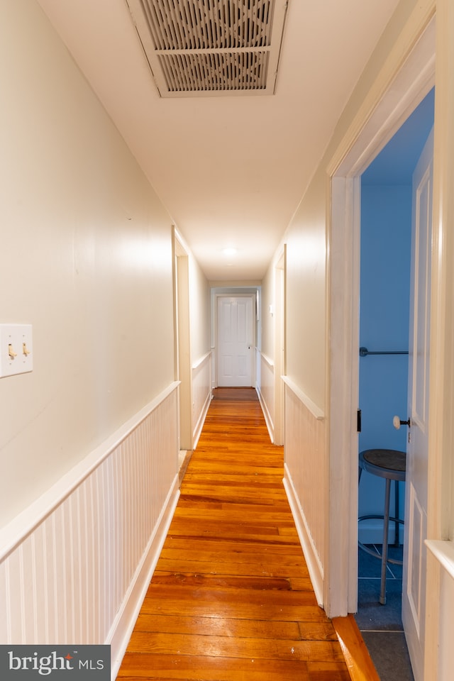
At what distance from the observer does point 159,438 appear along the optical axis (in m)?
2.09

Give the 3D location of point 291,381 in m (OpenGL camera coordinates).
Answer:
(0.51, -0.33, -2.59)

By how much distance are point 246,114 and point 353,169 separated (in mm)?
504

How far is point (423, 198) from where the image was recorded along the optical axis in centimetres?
125

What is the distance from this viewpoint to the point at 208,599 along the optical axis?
1653 mm

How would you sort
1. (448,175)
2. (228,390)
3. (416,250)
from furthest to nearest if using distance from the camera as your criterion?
(228,390) > (416,250) > (448,175)

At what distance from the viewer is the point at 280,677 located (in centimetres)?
129

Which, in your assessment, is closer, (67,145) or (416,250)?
(67,145)

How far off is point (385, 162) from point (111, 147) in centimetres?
141

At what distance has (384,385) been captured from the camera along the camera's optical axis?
6.93 ft

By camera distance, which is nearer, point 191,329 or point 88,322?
point 88,322

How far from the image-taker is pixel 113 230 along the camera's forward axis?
54.2 inches

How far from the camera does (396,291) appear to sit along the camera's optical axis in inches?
81.4

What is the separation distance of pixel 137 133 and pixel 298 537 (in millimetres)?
2470

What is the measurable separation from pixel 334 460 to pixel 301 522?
872mm

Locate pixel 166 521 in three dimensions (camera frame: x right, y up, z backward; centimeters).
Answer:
(-41, -121, -220)

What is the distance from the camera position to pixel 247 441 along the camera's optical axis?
3879 mm

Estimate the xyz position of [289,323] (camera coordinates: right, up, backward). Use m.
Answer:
(0.52, 0.14, -2.71)

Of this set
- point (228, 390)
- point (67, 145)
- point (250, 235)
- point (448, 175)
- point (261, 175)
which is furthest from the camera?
point (228, 390)

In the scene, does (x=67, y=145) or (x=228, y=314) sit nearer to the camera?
(x=67, y=145)

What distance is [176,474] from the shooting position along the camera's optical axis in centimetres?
265

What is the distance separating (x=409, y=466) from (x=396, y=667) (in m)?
0.81

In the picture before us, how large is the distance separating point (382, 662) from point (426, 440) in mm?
1019
